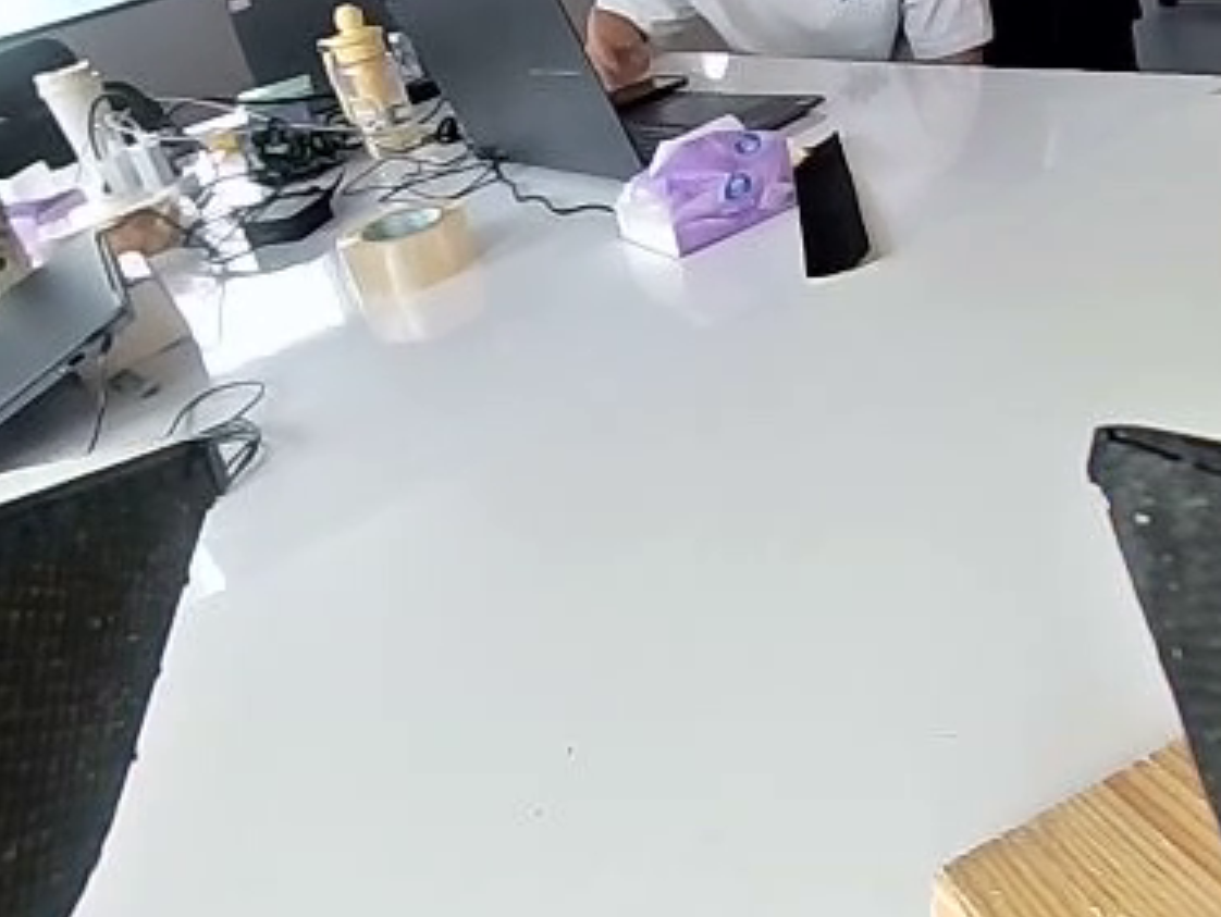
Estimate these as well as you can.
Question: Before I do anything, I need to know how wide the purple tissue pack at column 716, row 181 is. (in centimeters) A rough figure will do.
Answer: 8 centimeters.

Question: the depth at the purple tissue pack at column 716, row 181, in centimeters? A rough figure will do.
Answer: 74 centimeters.

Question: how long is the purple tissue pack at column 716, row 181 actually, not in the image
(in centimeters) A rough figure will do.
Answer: 14 centimeters.

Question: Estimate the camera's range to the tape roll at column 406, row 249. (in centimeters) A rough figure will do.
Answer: 83 centimeters.

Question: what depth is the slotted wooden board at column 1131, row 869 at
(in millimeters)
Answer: 259 millimeters.

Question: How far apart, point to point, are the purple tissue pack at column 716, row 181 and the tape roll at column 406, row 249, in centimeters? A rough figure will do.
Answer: 27 centimeters.

